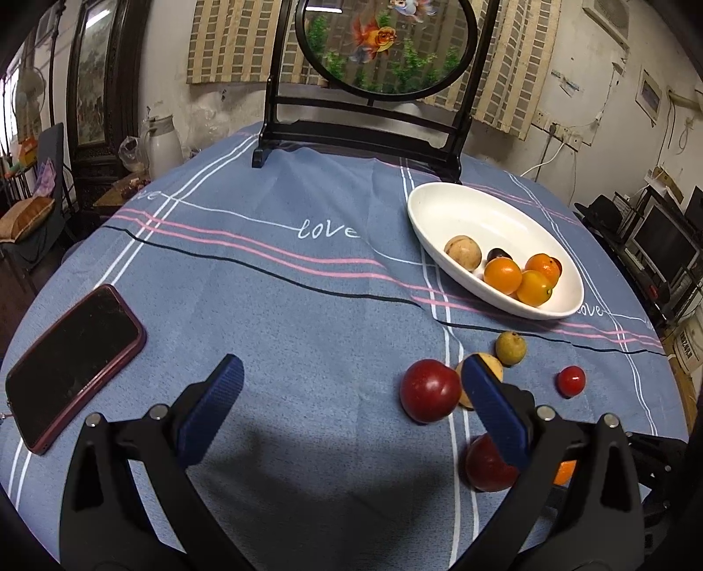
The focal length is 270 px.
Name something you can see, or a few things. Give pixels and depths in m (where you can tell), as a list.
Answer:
- red case (70, 365)
- round goldfish panel (388, 45)
- red plum (429, 390): 0.138 m

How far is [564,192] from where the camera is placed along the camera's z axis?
101.5 centimetres

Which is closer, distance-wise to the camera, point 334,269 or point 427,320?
point 427,320

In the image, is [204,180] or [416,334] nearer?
[416,334]

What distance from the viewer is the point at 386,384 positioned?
16.9 centimetres

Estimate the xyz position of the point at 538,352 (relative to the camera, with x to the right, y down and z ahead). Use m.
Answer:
(0.177, 0.070, 0.205)

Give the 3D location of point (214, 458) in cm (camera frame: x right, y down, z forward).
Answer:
(-7.6, 10.0, 11.1)

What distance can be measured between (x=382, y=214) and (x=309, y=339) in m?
0.19

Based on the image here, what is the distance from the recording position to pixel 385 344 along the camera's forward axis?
193 millimetres

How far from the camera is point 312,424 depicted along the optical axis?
0.14m

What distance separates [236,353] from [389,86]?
44.4 centimetres

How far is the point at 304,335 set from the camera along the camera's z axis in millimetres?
185

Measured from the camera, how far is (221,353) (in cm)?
16.1

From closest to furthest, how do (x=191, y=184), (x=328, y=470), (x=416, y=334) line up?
(x=328, y=470), (x=416, y=334), (x=191, y=184)

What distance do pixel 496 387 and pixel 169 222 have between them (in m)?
0.31

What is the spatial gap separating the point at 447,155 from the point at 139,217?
0.49 meters

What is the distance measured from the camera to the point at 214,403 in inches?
3.12

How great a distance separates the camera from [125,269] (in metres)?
0.19
